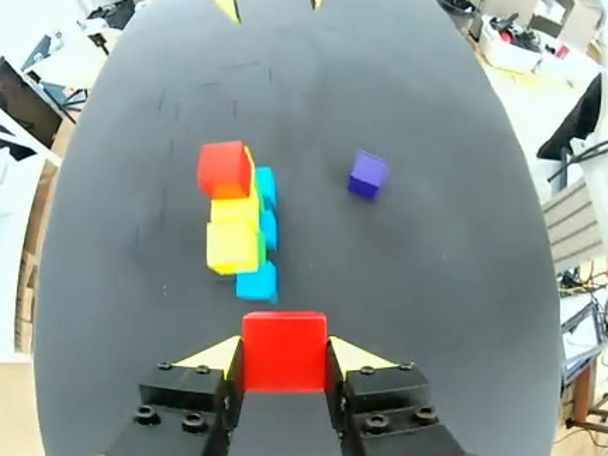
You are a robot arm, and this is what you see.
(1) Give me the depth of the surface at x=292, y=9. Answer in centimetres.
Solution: It's about 42.9 cm away.
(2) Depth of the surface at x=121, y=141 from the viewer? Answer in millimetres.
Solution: Depth: 352 mm.
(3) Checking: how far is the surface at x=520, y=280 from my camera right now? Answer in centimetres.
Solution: That's 26.6 cm.
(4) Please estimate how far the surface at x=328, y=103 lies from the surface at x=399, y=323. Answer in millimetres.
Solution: They're about 267 mm apart.
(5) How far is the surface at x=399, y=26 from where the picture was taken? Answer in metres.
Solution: 0.403 m, roughly.
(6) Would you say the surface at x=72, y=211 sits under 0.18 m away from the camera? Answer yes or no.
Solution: No.
